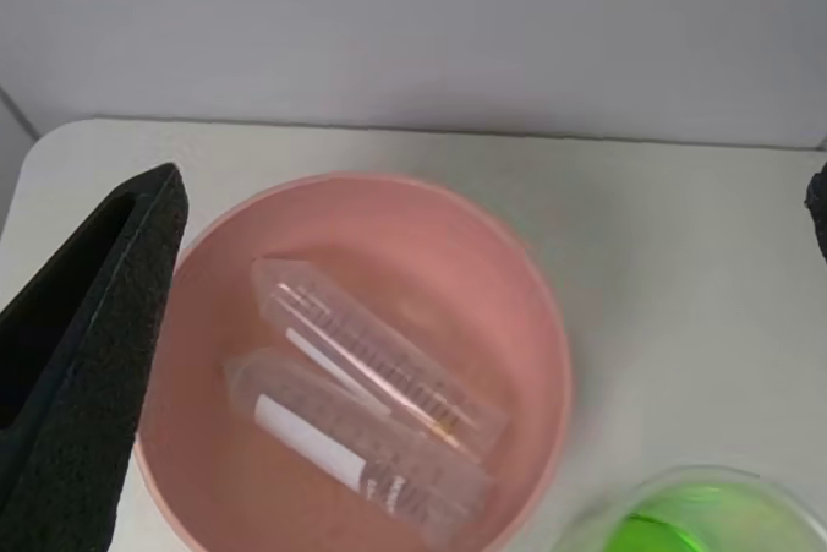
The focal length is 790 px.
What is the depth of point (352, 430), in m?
0.32
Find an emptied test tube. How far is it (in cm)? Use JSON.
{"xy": [378, 364], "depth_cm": 32.9}
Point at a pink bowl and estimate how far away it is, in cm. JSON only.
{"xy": [416, 251], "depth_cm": 33.0}
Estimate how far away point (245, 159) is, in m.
0.39
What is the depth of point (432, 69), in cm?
35.0
